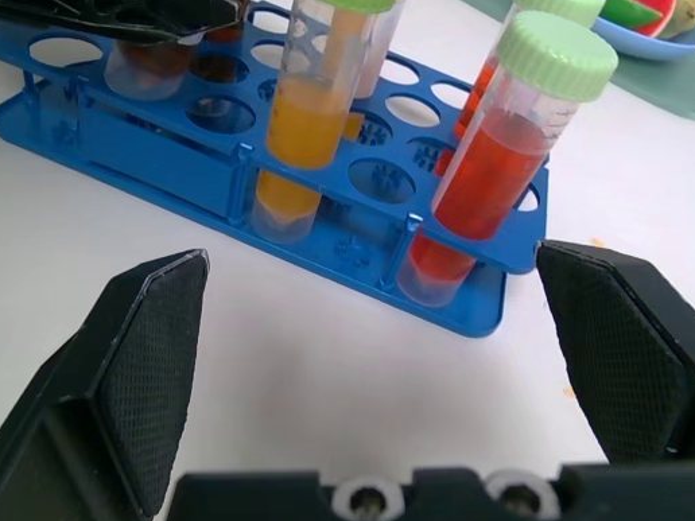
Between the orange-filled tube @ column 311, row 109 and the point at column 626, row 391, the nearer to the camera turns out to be the point at column 626, row 391.
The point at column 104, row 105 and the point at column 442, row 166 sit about 5.6 inches from each other.
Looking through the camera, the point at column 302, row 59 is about 6.8 inches away.
